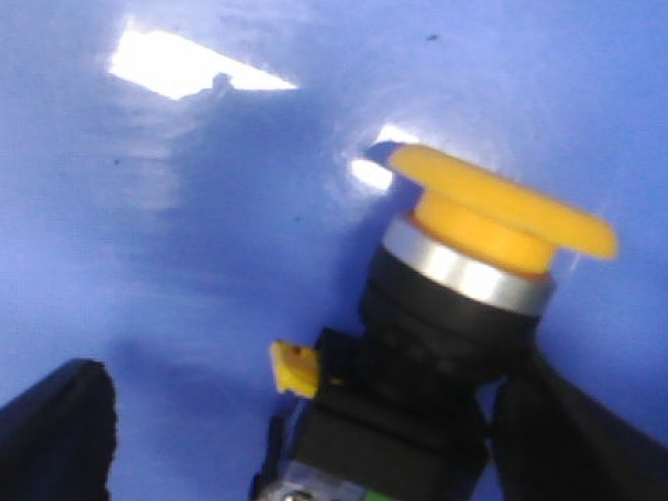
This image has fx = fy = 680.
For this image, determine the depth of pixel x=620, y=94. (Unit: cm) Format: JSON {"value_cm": 12.8}
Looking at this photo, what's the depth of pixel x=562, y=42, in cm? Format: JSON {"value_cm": 12.6}
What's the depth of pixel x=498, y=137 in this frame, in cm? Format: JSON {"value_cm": 12.8}
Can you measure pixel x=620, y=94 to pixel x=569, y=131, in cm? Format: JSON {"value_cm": 1.1}
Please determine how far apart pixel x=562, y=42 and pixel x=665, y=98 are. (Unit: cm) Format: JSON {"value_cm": 2.2}
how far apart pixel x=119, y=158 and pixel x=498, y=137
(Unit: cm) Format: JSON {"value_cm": 7.1}
